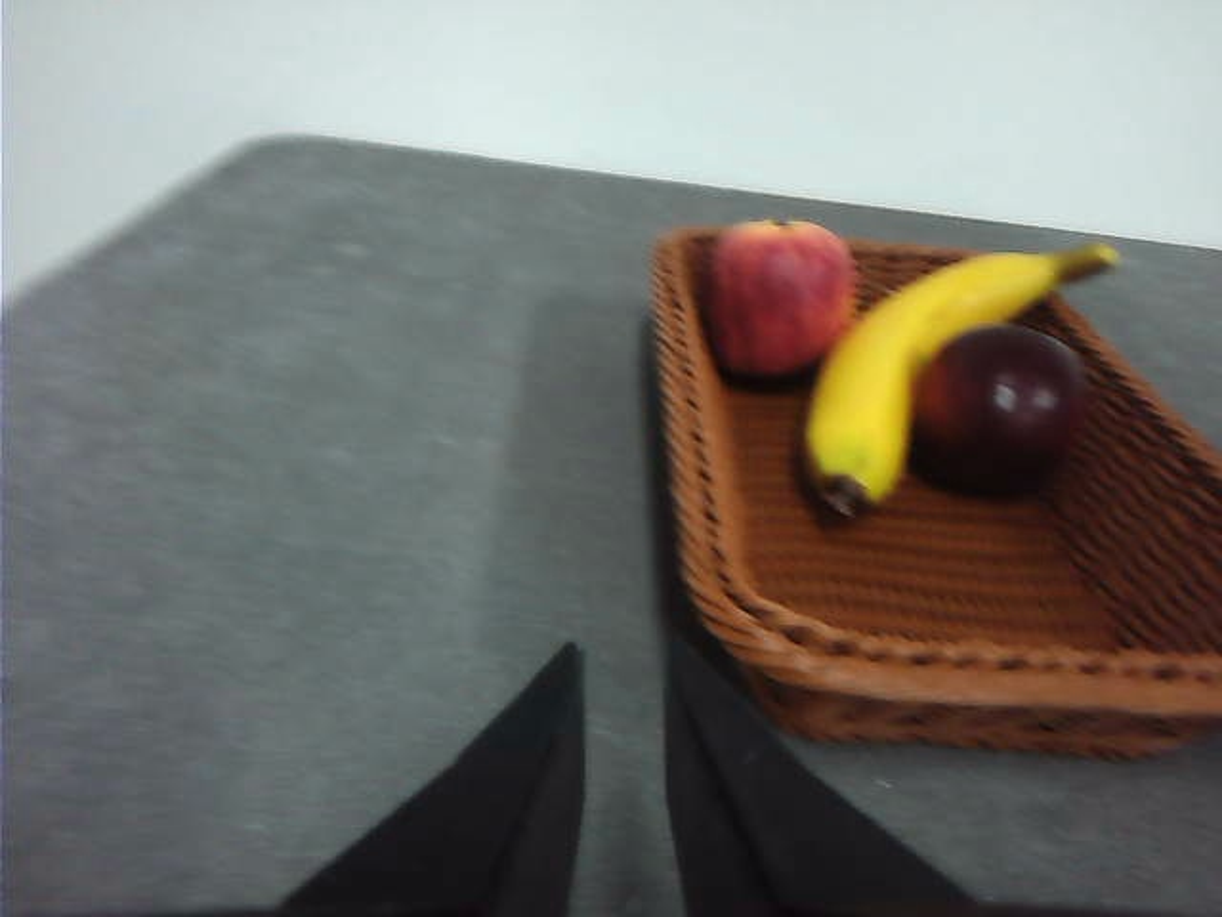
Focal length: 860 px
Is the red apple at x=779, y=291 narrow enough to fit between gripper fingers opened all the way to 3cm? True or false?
False.

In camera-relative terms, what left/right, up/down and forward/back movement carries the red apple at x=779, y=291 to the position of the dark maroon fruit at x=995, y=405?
Right by 7.3cm, down by 5.2cm, back by 4.5cm.

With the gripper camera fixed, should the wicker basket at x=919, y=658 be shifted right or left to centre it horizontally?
Left.

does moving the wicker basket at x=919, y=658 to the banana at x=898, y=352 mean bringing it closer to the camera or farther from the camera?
Farther.

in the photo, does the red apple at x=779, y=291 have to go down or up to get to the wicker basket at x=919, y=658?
Down.

